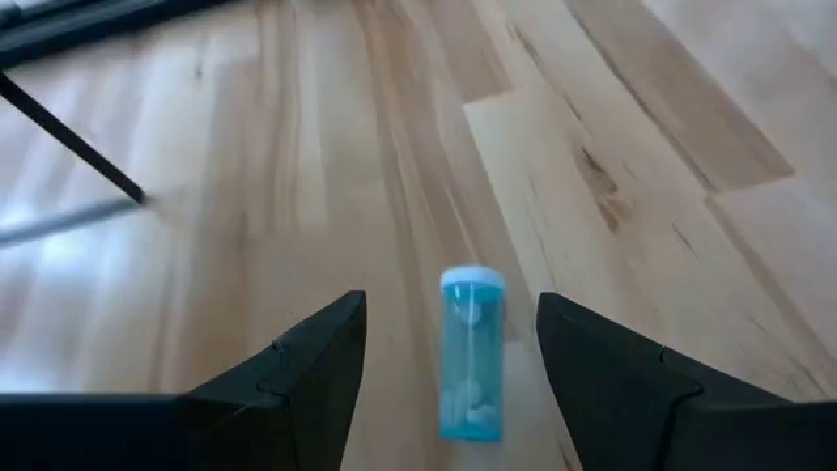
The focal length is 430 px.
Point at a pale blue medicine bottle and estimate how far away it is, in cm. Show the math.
Location: (472, 281)
Endpoints: (471, 438), (473, 266)
Size in the image = sqrt((473 - 471)**2 + (438 - 266)**2) = 172 px
Physical size ~ 6.3 cm
Depth = focal length * physical size / size in the image = 430 * 6.3 / 172 = 15.8 cm
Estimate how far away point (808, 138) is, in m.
0.197
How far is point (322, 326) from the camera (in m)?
0.082
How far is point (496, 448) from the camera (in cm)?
15.7
